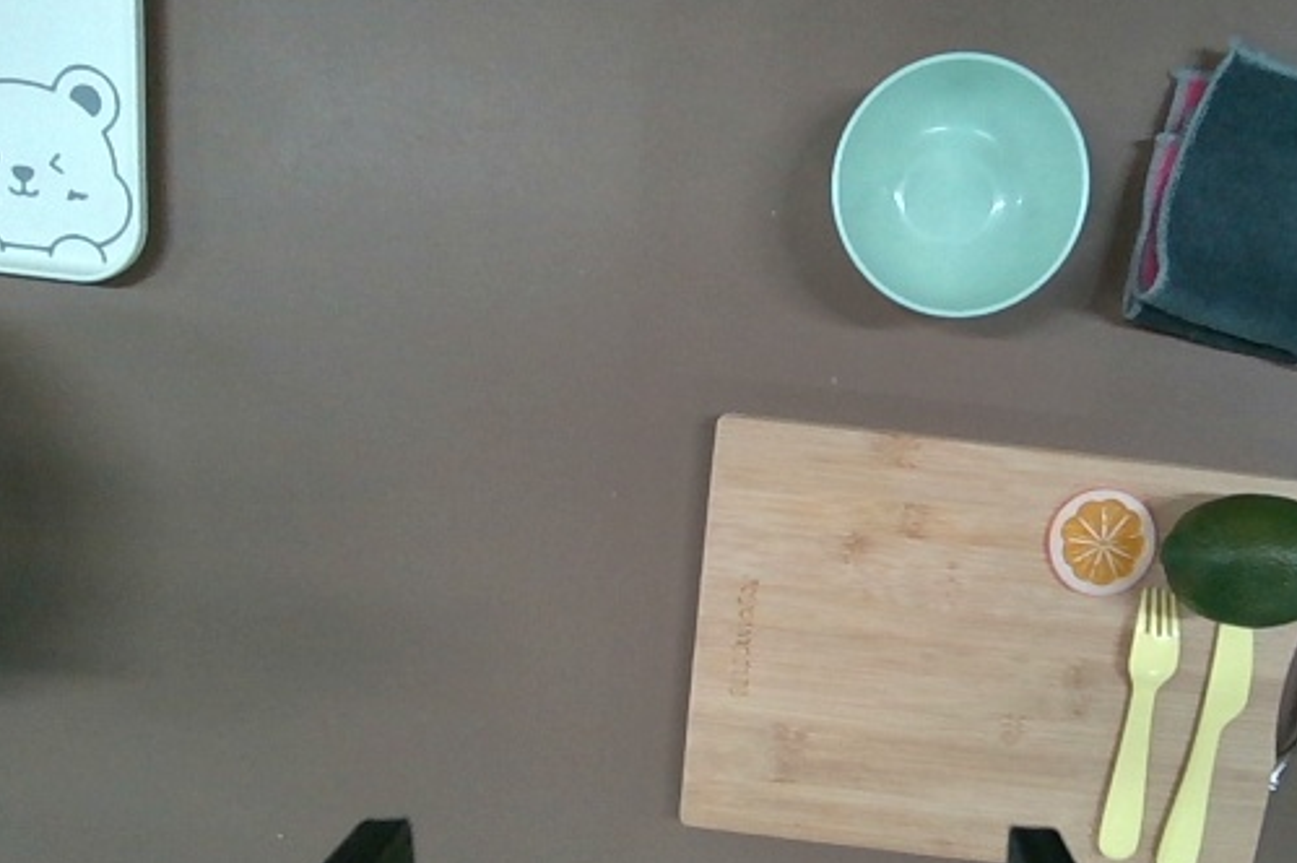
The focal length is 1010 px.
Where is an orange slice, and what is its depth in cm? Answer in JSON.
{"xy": [1100, 539], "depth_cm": 53.2}
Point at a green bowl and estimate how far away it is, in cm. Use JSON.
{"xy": [963, 183], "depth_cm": 50.6}
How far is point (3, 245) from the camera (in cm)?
54.2
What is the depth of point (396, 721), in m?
0.586
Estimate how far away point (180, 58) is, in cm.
52.5
